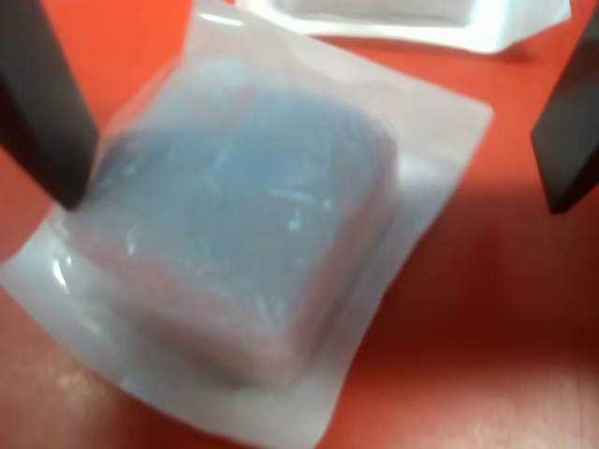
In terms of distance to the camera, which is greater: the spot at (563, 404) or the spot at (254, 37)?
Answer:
the spot at (254, 37)
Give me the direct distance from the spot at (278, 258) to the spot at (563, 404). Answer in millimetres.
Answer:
57 millimeters
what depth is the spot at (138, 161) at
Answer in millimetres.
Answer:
100 millimeters
